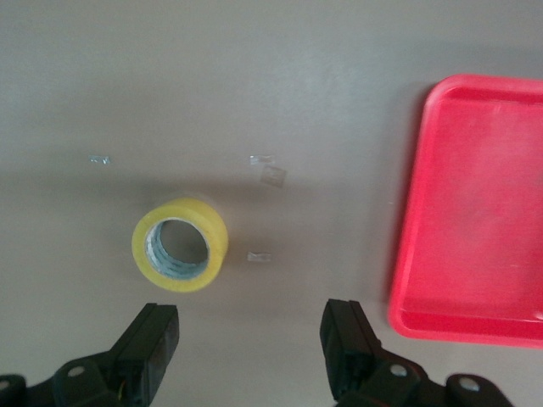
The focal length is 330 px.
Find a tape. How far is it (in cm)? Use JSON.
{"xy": [174, 275], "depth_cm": 40.6}
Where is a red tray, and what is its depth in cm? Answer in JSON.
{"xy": [468, 284], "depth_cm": 44.2}
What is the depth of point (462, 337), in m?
0.432
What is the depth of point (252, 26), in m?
0.377
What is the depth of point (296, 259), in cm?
43.9
